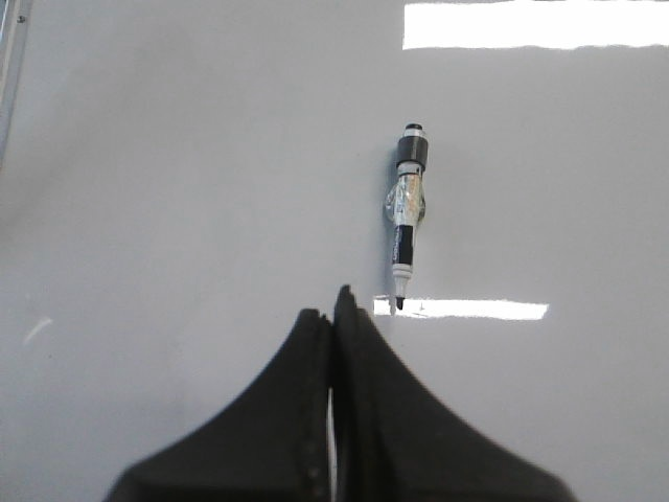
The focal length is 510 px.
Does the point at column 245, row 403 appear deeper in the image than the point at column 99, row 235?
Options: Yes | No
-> No
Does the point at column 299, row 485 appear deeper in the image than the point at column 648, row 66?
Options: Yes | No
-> No
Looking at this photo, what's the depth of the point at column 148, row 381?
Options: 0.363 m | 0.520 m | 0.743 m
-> 0.363 m
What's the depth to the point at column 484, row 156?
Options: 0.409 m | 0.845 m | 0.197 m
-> 0.409 m
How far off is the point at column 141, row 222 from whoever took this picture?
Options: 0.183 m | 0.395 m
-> 0.395 m
